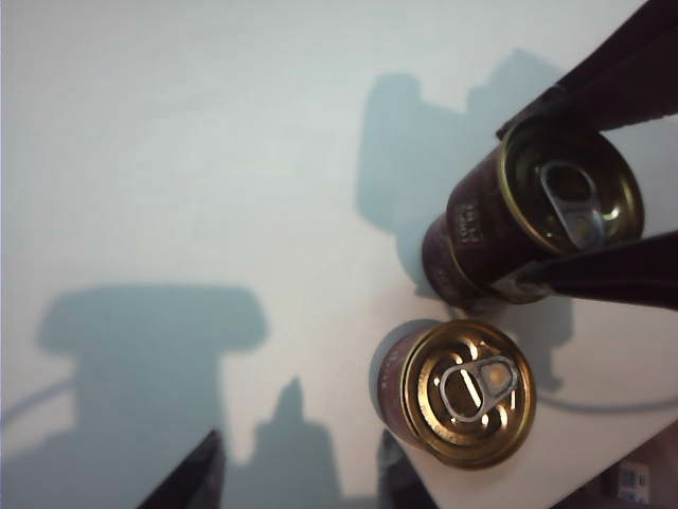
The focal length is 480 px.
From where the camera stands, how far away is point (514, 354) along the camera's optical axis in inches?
7.35

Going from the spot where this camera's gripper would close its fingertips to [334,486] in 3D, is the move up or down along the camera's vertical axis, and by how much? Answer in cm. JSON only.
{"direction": "down", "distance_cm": 5.7}

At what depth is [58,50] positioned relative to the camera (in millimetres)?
219

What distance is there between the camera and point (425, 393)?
0.178m

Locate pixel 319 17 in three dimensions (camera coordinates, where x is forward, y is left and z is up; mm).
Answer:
(249, 15, 123)

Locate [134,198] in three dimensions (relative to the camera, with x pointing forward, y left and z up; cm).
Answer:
(21.0, 9.3, 2.5)

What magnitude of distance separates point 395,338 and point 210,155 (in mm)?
119

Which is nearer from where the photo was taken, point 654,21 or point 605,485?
point 654,21

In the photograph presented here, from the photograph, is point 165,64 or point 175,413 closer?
point 175,413

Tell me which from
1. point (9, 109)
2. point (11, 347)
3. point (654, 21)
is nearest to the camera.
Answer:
point (654, 21)

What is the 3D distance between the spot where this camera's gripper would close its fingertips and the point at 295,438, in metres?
0.112

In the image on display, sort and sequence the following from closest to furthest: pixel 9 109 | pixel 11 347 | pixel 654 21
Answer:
pixel 654 21
pixel 11 347
pixel 9 109

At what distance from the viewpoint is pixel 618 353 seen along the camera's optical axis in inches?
9.35

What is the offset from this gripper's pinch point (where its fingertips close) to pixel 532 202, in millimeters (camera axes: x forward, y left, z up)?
(57, -67, 55)

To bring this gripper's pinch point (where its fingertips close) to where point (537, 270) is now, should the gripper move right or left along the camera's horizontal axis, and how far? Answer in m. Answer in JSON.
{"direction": "right", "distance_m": 0.070}

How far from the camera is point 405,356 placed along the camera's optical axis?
0.184 metres

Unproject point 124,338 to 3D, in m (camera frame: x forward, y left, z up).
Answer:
(0.196, 0.091, -0.034)

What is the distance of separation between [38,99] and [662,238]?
0.241 meters

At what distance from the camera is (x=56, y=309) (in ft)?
0.636

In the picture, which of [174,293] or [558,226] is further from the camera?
[174,293]

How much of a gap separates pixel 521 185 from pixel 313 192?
10.3 centimetres

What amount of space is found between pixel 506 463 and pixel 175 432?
0.467 feet

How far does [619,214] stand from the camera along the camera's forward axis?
0.521 ft

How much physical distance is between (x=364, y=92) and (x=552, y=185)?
0.397 ft

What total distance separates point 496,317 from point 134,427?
0.164 meters

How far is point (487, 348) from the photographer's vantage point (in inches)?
7.35

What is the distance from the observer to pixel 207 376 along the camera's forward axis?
0.652ft
